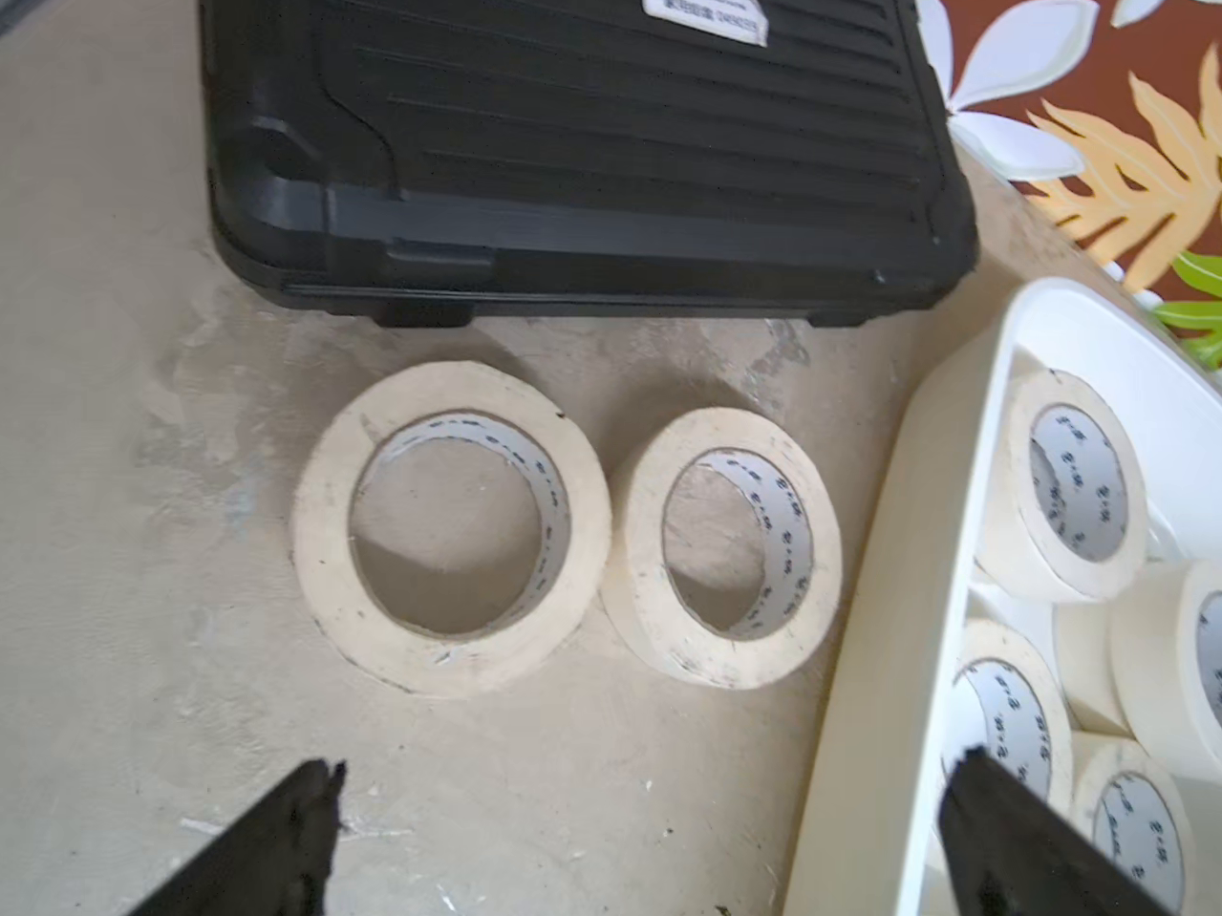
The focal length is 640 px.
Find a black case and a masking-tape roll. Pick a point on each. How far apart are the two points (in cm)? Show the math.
Black case: pixel (486, 143), depth: about 23.4 cm
Masking-tape roll: pixel (455, 398), depth: about 24.8 cm
Gap across the image: about 8.8 cm
Depth gap = 24.8 - 23.4 = 1.4 cm
Straight-line distance = sqrt(gap across the image^2 + depth gap^2) = sqrt(8.8^2 + 1.4^2) = 8.9 cm
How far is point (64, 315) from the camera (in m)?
0.229
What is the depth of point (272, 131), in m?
0.200
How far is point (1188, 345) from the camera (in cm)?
63.2
